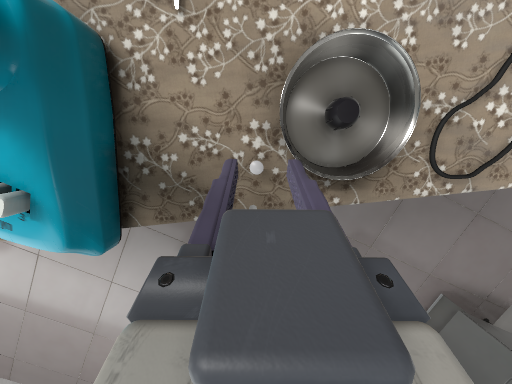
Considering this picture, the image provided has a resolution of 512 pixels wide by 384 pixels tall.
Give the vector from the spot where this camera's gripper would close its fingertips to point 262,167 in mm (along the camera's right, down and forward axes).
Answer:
(2, -7, 52)

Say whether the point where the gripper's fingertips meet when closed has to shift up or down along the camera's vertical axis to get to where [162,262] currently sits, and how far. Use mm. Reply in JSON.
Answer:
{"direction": "down", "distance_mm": 46}

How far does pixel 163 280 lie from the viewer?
0.06 meters

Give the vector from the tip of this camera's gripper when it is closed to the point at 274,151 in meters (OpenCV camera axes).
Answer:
(0.019, -0.032, 0.078)

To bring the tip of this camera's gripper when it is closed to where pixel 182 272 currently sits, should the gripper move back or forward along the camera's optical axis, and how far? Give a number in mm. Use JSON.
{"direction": "back", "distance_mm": 109}

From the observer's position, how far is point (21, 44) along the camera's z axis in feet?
0.49

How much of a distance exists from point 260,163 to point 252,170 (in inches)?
0.50

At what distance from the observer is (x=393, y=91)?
0.700ft

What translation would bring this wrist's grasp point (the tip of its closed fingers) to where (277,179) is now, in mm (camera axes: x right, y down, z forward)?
(24, 5, 87)

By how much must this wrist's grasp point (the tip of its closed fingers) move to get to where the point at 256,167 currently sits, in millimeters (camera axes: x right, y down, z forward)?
(-5, -7, 50)

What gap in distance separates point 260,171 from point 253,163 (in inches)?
0.50

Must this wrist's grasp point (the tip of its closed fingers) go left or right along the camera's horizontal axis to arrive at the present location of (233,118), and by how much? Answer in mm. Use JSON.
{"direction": "left", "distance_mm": 35}

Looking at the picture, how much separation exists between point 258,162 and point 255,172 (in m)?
0.01

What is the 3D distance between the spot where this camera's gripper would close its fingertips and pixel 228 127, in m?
0.10

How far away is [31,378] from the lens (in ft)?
4.40

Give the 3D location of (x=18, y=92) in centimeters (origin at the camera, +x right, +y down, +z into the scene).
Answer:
(-20.4, -8.5, 15.7)

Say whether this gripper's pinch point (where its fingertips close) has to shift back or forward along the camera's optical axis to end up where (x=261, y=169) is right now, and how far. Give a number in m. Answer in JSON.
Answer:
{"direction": "forward", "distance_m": 0.052}

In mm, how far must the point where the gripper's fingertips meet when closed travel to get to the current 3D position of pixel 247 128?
95

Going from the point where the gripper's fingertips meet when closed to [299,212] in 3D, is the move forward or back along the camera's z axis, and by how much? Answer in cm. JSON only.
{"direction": "back", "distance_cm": 11.7}

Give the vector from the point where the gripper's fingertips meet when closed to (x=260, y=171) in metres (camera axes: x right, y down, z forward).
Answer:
(-0.001, -0.002, 0.052)
